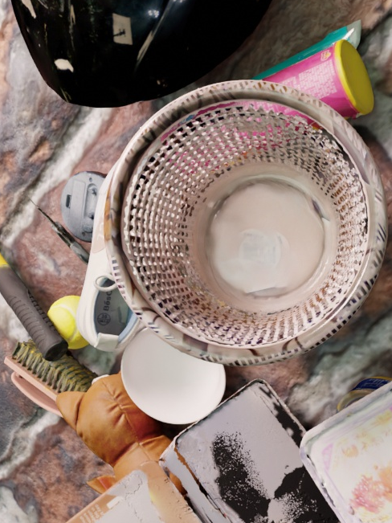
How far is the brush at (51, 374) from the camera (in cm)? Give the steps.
Edge pixels: (20, 342), (81, 392)
Real span parallel to the image plane ≈ 10.0 cm
Span in pixels = √((81 − 20)² + (392 − 342)²) = 79 px
Focal length ≈ 740 px
Depth = focal length × real span / span in pixels = 740 × 10.0 / 79 = 93.7 cm
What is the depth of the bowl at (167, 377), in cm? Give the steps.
Edge pixels: (121, 356), (218, 404)
Real span parallel to the image plane ≈ 12.1 cm
Span in pixels = √((218 − 121)² + (404 − 356)²) = 108 px
Depth = focal length × real span / span in pixels = 740 × 12.1 / 108 = 82.9 cm
